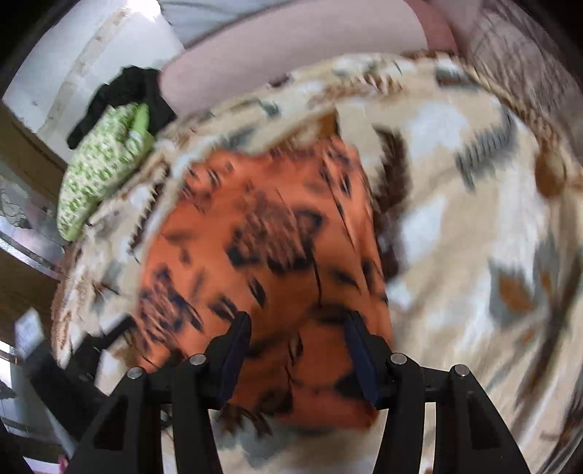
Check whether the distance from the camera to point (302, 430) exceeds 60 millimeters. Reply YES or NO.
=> YES.
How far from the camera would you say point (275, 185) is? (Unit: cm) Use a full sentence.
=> Measured from the camera, point (275, 185) is 18.7 centimeters away.
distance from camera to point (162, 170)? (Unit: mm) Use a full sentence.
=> Measured from the camera, point (162, 170) is 380 millimeters away.
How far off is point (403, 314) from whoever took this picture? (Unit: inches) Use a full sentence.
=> From the viewpoint of this photo, point (403, 314) is 6.0 inches away.
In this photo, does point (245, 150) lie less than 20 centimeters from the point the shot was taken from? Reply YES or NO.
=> NO.
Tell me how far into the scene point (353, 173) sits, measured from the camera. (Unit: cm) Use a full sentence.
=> Point (353, 173) lies at roughly 17.8 centimeters from the camera.
